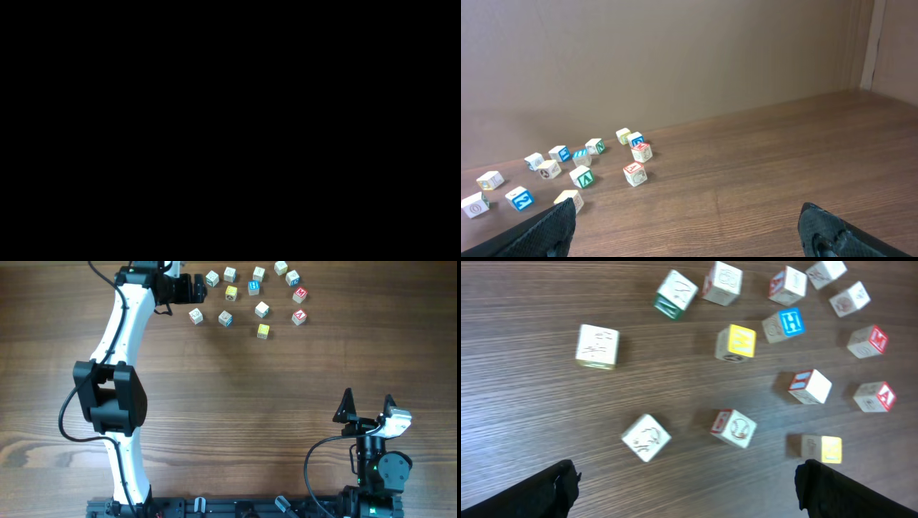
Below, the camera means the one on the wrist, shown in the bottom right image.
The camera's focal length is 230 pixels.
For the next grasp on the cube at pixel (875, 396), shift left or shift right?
right

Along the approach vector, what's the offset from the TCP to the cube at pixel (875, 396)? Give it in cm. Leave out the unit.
19.3

